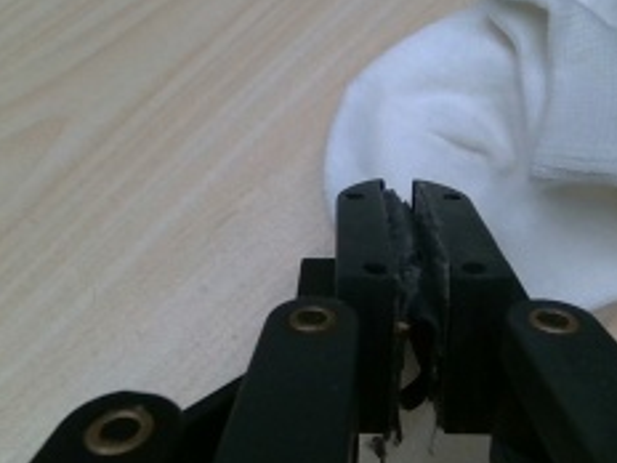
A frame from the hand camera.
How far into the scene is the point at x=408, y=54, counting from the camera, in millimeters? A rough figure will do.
124
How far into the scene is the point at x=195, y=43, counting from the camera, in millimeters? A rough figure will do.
161
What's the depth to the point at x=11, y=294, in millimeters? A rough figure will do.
136
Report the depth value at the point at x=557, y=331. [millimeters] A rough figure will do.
65
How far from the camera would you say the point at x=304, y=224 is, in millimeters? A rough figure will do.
128
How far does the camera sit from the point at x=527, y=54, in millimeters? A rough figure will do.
109
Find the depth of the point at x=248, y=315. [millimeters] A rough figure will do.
122
